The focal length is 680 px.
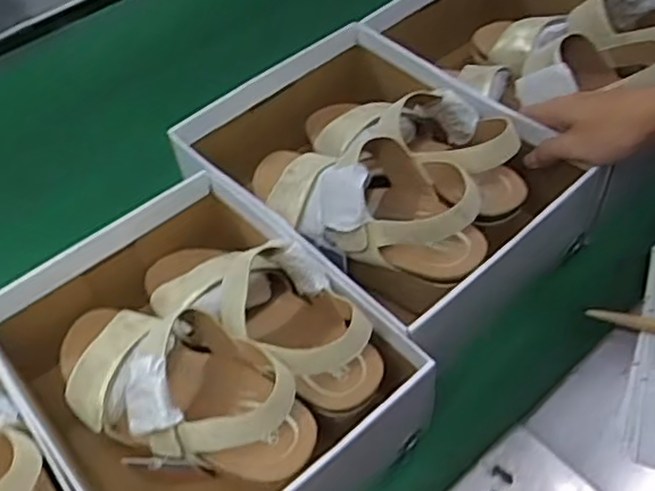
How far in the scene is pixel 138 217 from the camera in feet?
1.845

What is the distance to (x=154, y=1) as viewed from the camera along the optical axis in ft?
3.285

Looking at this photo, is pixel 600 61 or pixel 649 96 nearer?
pixel 649 96

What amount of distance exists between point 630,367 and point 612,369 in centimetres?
1.4

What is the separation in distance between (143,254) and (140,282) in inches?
1.03

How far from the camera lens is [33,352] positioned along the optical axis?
0.549m

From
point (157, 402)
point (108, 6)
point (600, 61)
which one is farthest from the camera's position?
point (108, 6)

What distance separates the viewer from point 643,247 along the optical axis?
2.071ft

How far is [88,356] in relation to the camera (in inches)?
20.07

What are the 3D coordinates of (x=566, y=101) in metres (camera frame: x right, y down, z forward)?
(0.195, -0.117, 0.559)

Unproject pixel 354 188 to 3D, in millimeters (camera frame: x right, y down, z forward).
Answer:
(20, -44, 522)

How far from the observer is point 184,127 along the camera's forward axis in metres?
0.611

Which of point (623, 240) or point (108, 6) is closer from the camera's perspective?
point (623, 240)

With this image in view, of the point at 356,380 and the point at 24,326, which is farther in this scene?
the point at 24,326

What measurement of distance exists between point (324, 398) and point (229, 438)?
0.076 m

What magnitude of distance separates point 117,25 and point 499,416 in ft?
2.540

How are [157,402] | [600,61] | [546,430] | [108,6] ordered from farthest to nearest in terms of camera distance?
[108,6], [600,61], [546,430], [157,402]

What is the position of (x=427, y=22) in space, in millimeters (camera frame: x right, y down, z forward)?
(112, -251, 770)

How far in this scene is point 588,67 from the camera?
0.635m

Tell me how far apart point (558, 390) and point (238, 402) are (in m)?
0.242

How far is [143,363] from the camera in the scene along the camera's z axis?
43.3 centimetres

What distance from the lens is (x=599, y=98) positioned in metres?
0.538

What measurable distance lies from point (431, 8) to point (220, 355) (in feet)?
1.565
